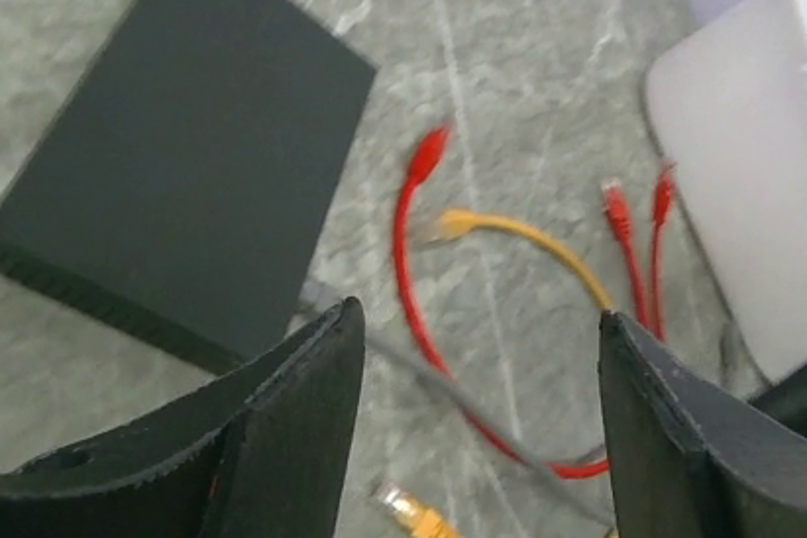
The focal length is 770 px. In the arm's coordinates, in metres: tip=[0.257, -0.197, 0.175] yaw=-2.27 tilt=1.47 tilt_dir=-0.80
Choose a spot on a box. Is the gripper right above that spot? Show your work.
Box: pixel (179, 169)
Spot straight below the gripper: (128, 467)
Offset right in the picture: about -0.019 m (measured parallel to the ground, though from here the point appears right of the landing spot)
Offset up in the picture: about 0.094 m
Picture right, in the arm's axes = (cos(yaw), sin(yaw)) = (cos(-2.27), sin(-2.27)) = (-0.644, -0.765)
Picture up, in the arm's axes = (-sin(yaw), cos(yaw)) = (0.765, -0.644)
Move = offset right * picture right + offset up * picture up = -0.019 * (-0.644, -0.765) + 0.094 * (0.765, -0.644) = (0.084, -0.046) m
Goal = tip + move = (0.257, -0.197) + (0.084, -0.046) = (0.341, -0.243) m
Distance to move = sqrt(0.084^2 + (-0.046)^2) = 0.096 m
Lined up (within 0.02 m)? 0.096 >= 0.02, so no
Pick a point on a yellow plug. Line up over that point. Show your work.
Yellow plug: pixel (399, 503)
Spot straight below the gripper: (128, 467)
Offset right in the picture: about 0.111 m
Offset up in the picture: about 0.007 m (measured parallel to the ground, though from here the point appears below the landing spot)
Picture right, in the arm's axes = (cos(yaw), sin(yaw)) = (cos(-2.27), sin(-2.27)) = (-0.644, -0.765)
Picture up, in the arm's axes = (-sin(yaw), cos(yaw)) = (0.765, -0.644)
Move = offset right * picture right + offset up * picture up = 0.111 * (-0.644, -0.765) + 0.007 * (0.765, -0.644) = (-0.066, -0.089) m
Goal = tip + move = (0.257, -0.197) + (-0.066, -0.089) = (0.191, -0.286) m
Distance to move = sqrt((-0.066)^2 + (-0.089)^2) = 0.111 m
Lined up already (within 0.02 m)? 0.111 >= 0.02, so no
